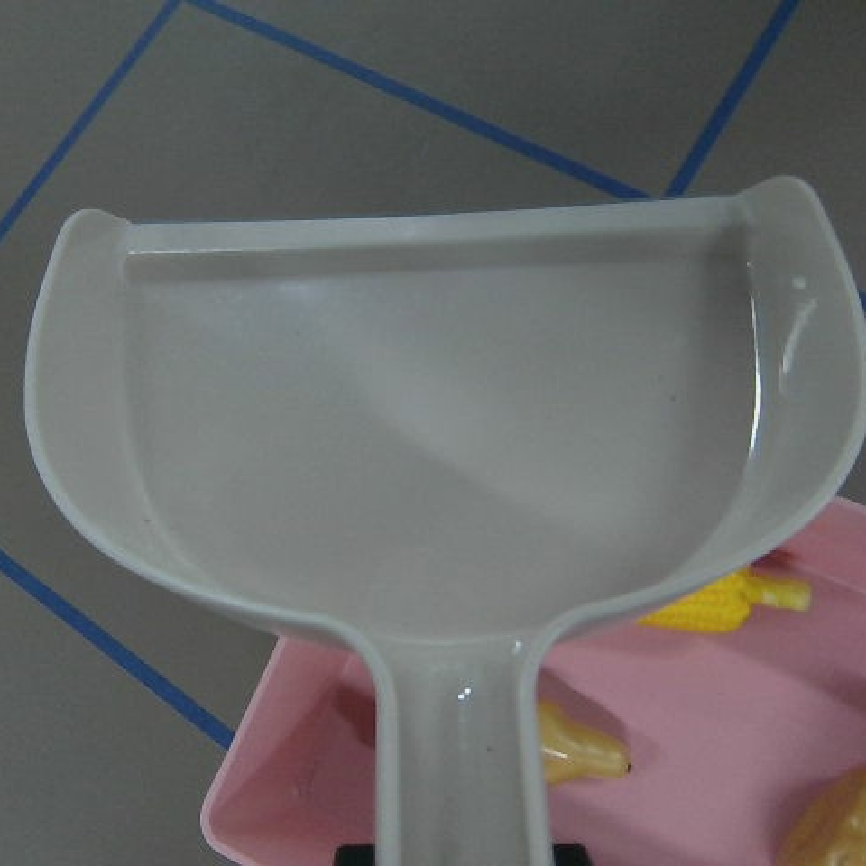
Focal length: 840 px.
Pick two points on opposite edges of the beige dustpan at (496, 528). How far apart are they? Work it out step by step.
Actual span ≈ 15.7 cm
Edge pixels: (95, 547), (820, 513)
Apparent span = √((820 − 95)² + (547 − 513)²) = 726 px
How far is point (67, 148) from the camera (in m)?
0.60
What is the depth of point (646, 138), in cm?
52.8
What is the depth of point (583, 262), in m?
0.26
